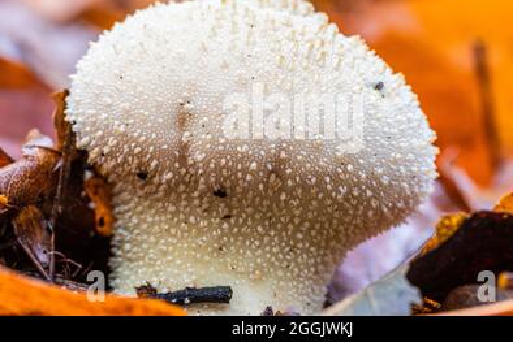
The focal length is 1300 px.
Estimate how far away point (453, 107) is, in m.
0.255
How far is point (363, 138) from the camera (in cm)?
14.7
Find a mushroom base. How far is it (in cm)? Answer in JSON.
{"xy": [220, 258], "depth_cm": 15.4}
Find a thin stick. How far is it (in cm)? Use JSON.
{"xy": [487, 104], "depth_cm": 24.4}
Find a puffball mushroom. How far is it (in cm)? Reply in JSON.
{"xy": [249, 174], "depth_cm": 14.6}
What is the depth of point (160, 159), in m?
0.148
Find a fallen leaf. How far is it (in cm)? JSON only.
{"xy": [481, 254], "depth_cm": 14.5}
